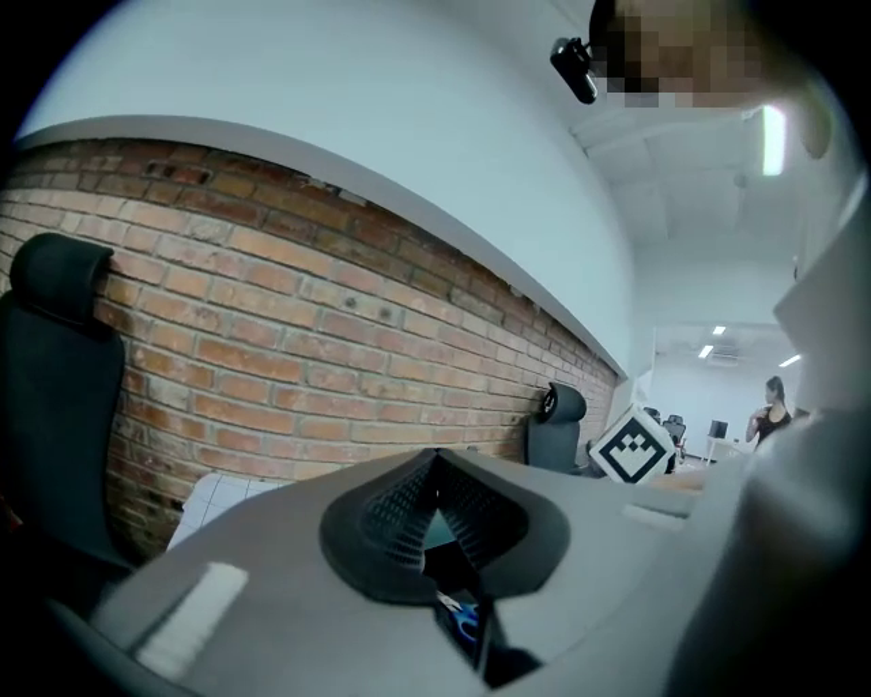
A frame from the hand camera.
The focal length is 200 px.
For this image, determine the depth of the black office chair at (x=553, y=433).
75.0 cm

